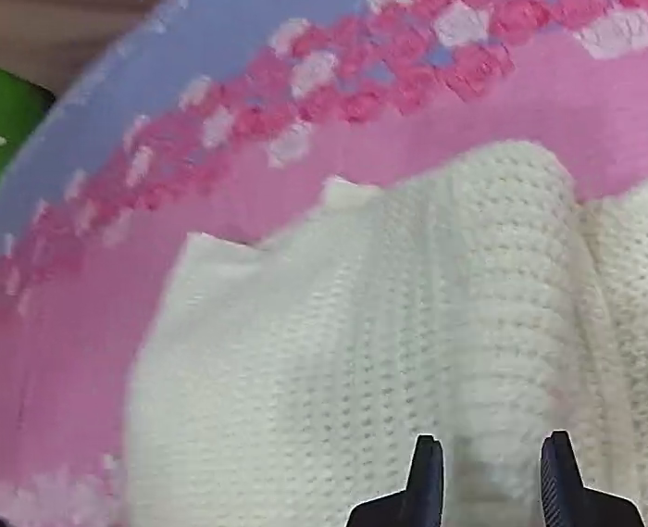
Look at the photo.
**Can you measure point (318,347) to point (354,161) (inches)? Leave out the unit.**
5.6

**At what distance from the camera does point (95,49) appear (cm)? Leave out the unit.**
74.7

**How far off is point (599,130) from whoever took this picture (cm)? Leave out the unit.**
21.9

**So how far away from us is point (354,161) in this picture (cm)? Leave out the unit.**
30.6

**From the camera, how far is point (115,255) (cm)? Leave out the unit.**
45.2

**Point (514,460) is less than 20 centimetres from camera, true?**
yes

